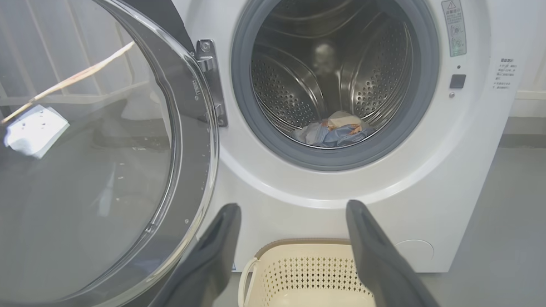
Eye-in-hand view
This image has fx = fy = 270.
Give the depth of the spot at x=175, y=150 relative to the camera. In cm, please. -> Roughly 37.5 cm
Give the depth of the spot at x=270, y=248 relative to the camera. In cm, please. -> Roughly 55.6 cm
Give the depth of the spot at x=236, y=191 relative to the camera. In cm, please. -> Roughly 53.2 cm
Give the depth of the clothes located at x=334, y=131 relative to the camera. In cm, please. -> Roughly 59.2 cm
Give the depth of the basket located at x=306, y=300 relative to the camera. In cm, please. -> Roughly 58.1 cm
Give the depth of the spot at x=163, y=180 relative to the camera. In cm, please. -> Roughly 37.4 cm
